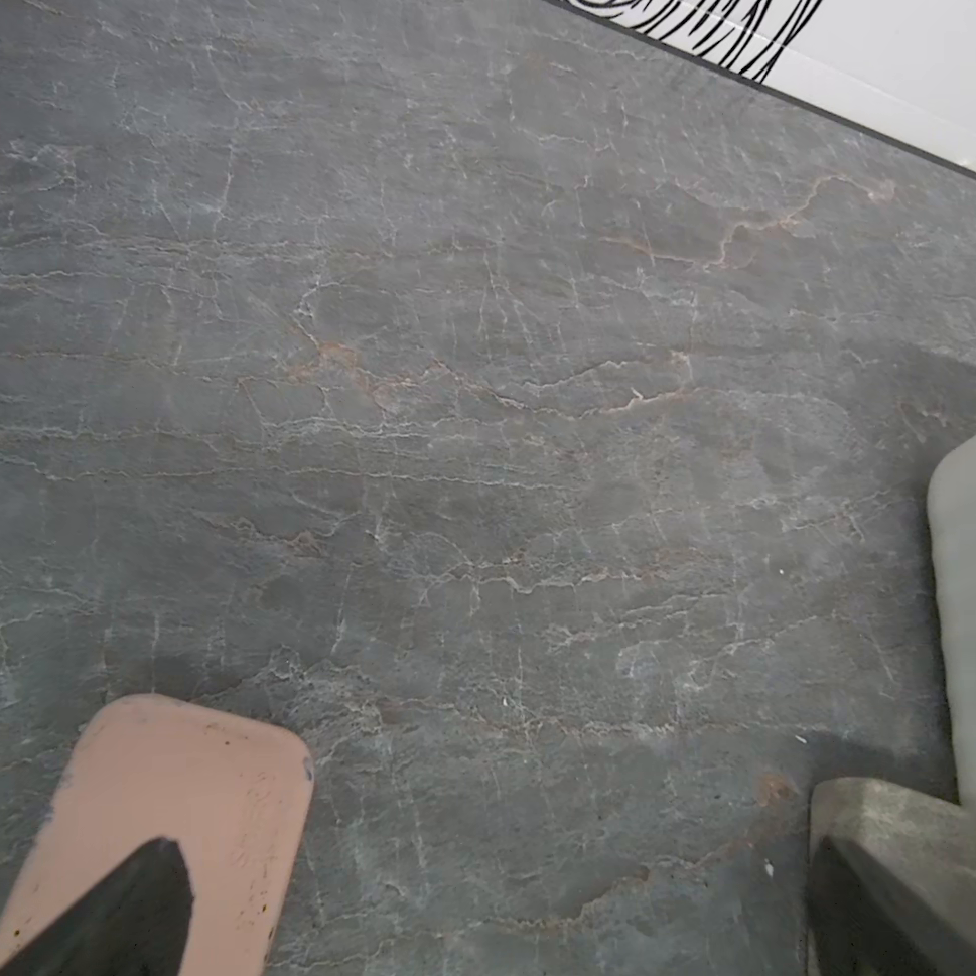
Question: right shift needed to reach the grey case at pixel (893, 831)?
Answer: Yes

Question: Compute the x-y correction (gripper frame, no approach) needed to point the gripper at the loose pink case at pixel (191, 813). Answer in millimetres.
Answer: Left by 90 mm, down by 80 mm

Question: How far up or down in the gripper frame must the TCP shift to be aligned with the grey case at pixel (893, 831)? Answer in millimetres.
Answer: Down by 138 mm

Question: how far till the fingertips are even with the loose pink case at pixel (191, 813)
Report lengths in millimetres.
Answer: Approx. 71 mm

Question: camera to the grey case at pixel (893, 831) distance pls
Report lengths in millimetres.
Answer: Approx. 255 mm

